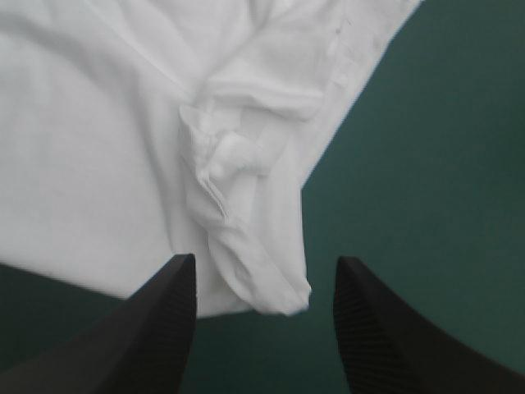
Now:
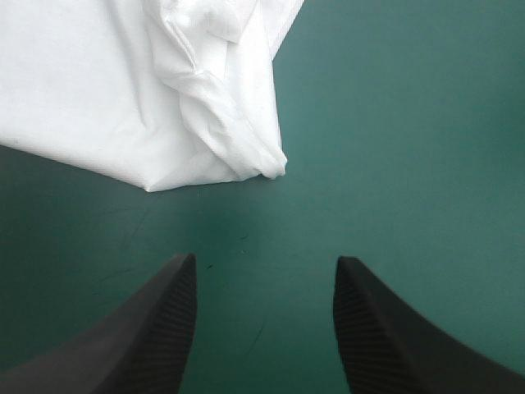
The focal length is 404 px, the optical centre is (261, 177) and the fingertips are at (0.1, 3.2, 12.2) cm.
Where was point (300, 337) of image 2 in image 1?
out of view
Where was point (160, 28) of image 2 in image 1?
[195, 182]
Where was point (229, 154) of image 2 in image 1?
[254, 299]
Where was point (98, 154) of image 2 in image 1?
[127, 286]
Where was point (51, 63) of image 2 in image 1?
[87, 195]
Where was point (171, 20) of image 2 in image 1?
[205, 177]
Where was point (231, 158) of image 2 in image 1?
[256, 302]
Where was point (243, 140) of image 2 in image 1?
[268, 287]
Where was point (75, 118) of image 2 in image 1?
[108, 249]
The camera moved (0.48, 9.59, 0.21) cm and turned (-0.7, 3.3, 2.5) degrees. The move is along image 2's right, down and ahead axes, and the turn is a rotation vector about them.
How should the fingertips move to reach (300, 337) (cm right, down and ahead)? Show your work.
Match in image 1: out of view, so can't triangulate
Depth ≈ 30.9 cm
Right of the camera = (x − centre x) × depth / focal length = (300 − 261) × 30.9 / 404 = 3.0 cm
Down from the camera = (y − centre y) × depth / focal length = (337 − 177) × 30.9 / 404 = 12.2 cm
Offset = (right, down, depth) − fingertips = (3.0, 12.2, 30.9) − (0.1, 3.2, 12.2) = (2.9, 9.0, 18.7) cm
Is that point where the fingertips would close? no
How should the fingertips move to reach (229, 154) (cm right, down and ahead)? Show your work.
Match in image 1: (254, 299)
Lens distortion: small
Corrected for the turn = (254, 299) rotated by (0.7, -3.3, -2.5) degrees = (236, 295)
Parallax in y = 295 − 154 = 141 px
Pixels from centre = 295 − 177 = 118 px
Depth = (focal length × move down − pixels from centre × move ahead) / parallax = (404 × 9.59 − 118 × 0.21) / 141 = (3874.36 − 24.78) / 141 = 3849.58 / 141 = 27.3 cm
Right of the camera = (x − centre x) × depth / focal length = (229 − 261) × 27.3 / 404 = -2.2 cm
Down from the camera = (y − centre y) × depth / focal length = (154 − 177) × 27.3 / 404 = -1.6 cm
Offset = (right, down, depth) − fingertips = (-2.2, -1.6, 27.3) − (0.1, 3.2, 12.2) = (-2.3, -4.8, 15.1) cm
Is that point where the fingertips would close? no
